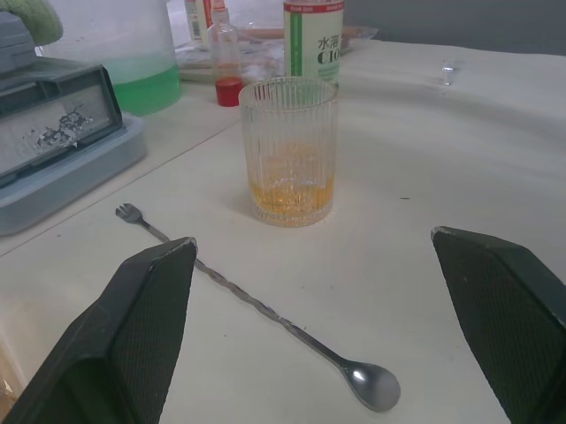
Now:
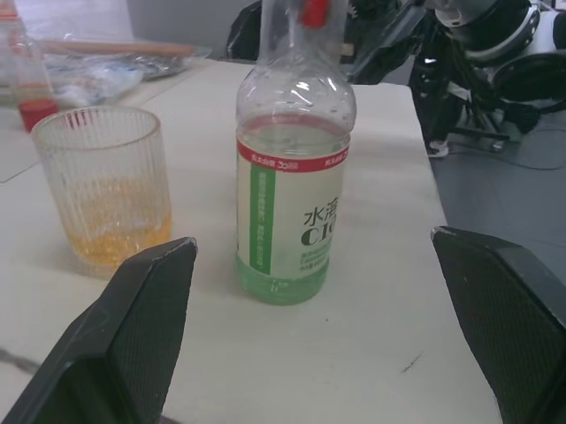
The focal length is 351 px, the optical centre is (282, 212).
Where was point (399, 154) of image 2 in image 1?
out of view
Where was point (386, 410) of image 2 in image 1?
hidden
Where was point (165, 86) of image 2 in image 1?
hidden
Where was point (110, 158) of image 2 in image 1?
[294, 121]
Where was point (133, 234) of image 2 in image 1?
[300, 190]
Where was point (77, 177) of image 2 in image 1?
[266, 135]
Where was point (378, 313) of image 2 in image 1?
hidden
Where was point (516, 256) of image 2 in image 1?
on the gripper
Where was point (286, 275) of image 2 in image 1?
hidden
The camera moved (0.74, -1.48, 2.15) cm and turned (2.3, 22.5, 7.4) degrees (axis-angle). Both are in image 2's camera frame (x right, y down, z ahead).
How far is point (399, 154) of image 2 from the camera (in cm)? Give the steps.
Same point in image 1: out of view, so can't triangulate
Depth ≈ 41.1 cm
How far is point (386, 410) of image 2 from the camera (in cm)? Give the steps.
Same point in image 1: hidden, so can't triangulate
Depth ≈ 16.8 cm
